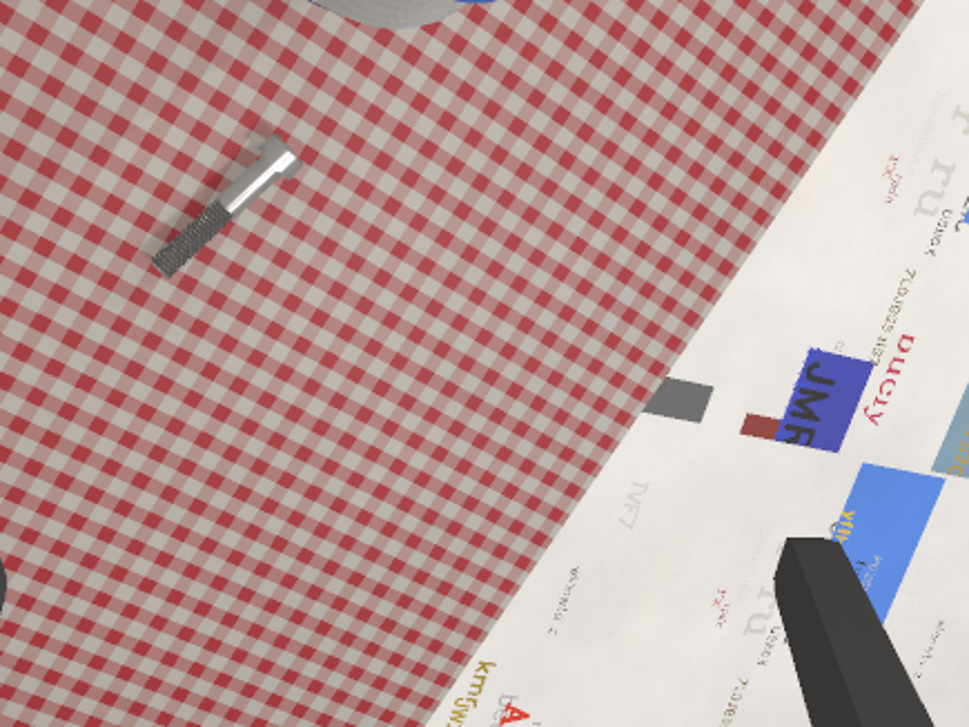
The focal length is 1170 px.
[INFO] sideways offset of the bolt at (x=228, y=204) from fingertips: 44 mm to the left.
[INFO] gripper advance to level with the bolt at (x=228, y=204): 184 mm.
